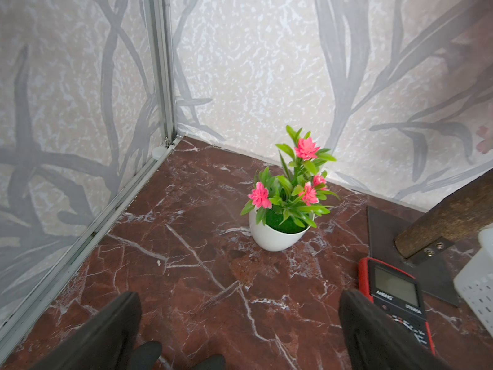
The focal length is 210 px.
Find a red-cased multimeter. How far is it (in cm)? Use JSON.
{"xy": [390, 287], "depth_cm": 31.2}
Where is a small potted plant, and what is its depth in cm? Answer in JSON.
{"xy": [282, 207], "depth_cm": 26.5}
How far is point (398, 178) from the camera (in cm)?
48.2
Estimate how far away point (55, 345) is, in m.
0.238
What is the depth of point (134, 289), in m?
0.287
